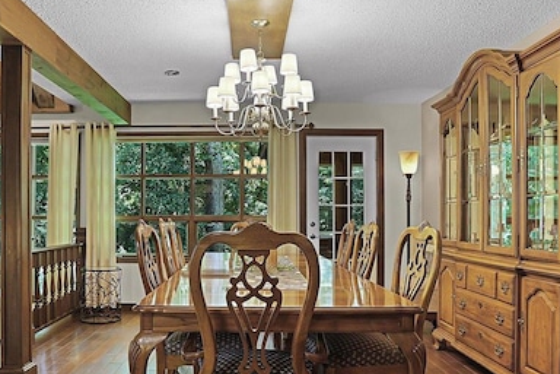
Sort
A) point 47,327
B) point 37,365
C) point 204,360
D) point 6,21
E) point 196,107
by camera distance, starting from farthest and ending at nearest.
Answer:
point 196,107
point 47,327
point 37,365
point 6,21
point 204,360

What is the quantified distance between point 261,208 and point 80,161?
7.20ft

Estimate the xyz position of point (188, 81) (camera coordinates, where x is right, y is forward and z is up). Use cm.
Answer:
(-88, 599, 102)

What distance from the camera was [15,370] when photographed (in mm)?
3655

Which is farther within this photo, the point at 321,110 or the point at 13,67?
the point at 321,110

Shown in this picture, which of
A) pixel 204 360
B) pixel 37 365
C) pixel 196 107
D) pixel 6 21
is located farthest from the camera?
pixel 196 107

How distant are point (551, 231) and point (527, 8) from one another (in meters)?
1.51

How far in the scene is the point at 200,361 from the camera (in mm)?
2393

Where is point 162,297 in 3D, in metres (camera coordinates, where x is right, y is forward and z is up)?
(-0.48, 2.51, -0.45)

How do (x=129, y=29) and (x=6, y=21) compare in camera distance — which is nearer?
(x=6, y=21)

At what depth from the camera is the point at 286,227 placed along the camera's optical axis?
7.05 metres

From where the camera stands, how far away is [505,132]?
4.13 metres

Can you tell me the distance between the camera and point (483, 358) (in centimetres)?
416

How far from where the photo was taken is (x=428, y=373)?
436 centimetres

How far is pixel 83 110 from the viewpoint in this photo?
283 inches

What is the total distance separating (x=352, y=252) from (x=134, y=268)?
3654mm

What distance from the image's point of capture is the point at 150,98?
6.89 metres

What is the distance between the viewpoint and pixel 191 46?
4775 millimetres

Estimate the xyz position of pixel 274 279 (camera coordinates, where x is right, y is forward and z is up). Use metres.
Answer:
(-0.02, 2.16, -0.33)

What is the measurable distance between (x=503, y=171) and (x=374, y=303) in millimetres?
2084

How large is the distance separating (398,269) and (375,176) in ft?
14.3

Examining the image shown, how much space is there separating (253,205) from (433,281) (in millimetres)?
4969

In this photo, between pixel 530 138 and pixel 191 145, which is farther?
pixel 191 145
